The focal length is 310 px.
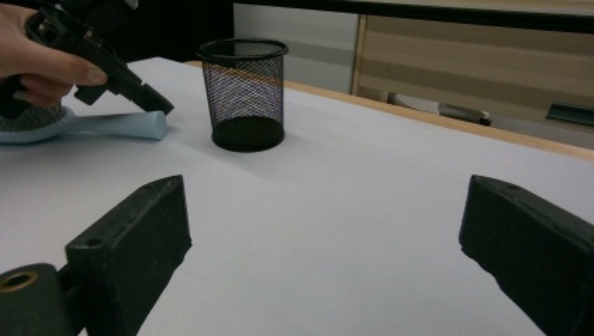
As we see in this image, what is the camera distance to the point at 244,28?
169.0 centimetres

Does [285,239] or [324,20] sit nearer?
[285,239]

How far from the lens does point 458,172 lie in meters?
0.30

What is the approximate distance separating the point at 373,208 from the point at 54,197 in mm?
261

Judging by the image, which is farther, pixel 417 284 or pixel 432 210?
pixel 432 210

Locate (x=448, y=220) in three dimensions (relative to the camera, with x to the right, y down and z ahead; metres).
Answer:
(0.118, 0.041, 0.238)

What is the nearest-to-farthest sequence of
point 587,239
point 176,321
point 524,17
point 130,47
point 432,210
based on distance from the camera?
point 587,239
point 176,321
point 432,210
point 524,17
point 130,47

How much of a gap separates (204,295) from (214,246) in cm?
3.8

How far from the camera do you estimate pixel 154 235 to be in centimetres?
7.3

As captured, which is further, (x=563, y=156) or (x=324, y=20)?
(x=324, y=20)

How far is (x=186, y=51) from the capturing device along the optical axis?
1549mm

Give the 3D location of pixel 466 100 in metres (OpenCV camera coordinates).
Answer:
(0.732, -0.292, 1.315)

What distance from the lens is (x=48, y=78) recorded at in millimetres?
280

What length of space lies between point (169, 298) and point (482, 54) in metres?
1.40

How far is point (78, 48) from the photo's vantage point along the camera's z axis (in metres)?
0.27

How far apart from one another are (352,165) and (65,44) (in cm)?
28.0

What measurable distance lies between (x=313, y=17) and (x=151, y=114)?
132.4 centimetres

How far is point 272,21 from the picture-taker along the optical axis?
5.172 feet

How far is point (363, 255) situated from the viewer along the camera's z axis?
20.6cm

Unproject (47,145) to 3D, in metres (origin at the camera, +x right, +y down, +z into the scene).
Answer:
(-0.264, -0.024, 0.321)

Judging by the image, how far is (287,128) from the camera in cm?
37.3

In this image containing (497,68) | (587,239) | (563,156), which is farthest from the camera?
(497,68)

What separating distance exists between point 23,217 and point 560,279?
12.11 inches
